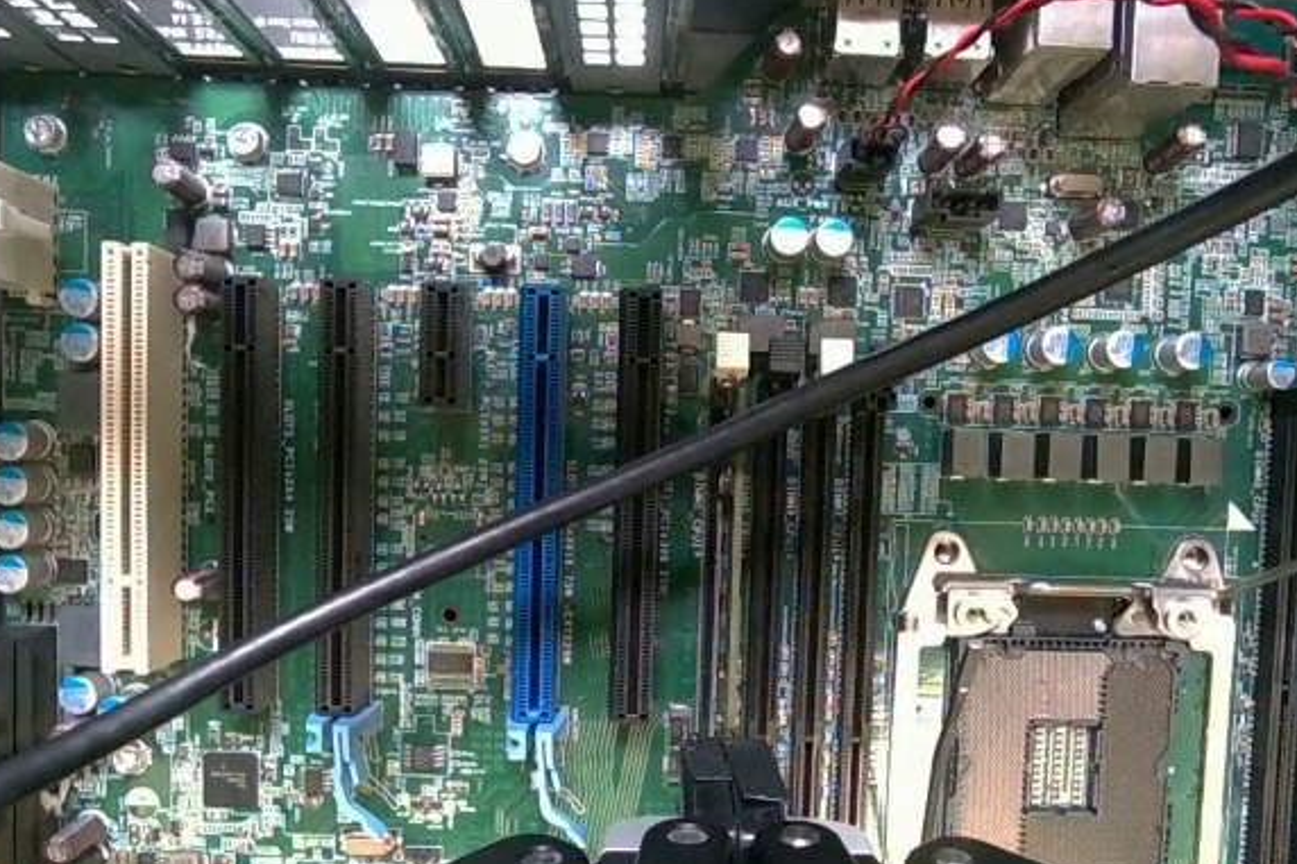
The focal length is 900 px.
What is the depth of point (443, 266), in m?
0.190
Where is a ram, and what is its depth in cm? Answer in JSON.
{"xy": [760, 565], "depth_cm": 19.4}
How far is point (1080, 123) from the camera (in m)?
0.186
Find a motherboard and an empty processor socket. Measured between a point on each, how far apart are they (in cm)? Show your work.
Motherboard: pixel (456, 225), depth ≈ 19.0 cm
Empty processor socket: pixel (1057, 747), depth ≈ 19.7 cm
Offset across the image ≈ 17.4 cm
Depth offset = 19.7 − 19.0 = 0.7 cm
Straight-line distance = √(offset across the image² + depth offset²) = √(17.4² + 0.7²) = 17.4 cm
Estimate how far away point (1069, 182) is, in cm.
19.0
